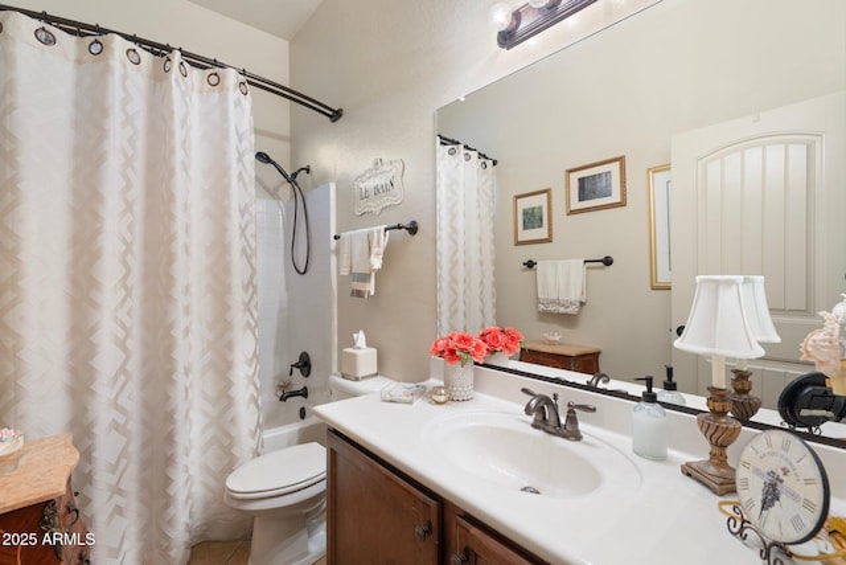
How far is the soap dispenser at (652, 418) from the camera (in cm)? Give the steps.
Edges: (651, 376), (649, 459)
True size ≈ 19.1 cm
Apparent size = √((651 - 649)² + (459 - 376)²) = 83 px
Focal length ≈ 360 px
Distance from the camera = focal length · true size / apparent size = 360 · 19.1 / 83 = 82.8 cm
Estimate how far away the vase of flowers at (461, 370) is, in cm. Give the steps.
Edges: (458, 331), (458, 401)
True size ≈ 24.3 cm
Apparent size = 401 - 331 = 70 px
Distance from the camera = focal length · true size / apparent size = 360 · 24.3 / 70 = 125.0 cm
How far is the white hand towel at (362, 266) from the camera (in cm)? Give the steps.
Edges: (363, 228), (364, 298)
True size ≈ 33.4 cm
Apparent size = √((364 - 363)² + (298 - 228)²) = 70 px
Distance from the camera = focal length · true size / apparent size = 360 · 33.4 / 70 = 171.8 cm
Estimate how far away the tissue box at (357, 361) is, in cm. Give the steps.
Edges: (340, 363), (378, 363)
True size ≈ 17.6 cm
Apparent size = 378 - 340 = 38 px
Distance from the camera = focal length · true size / apparent size = 360 · 17.6 / 38 = 166.7 cm
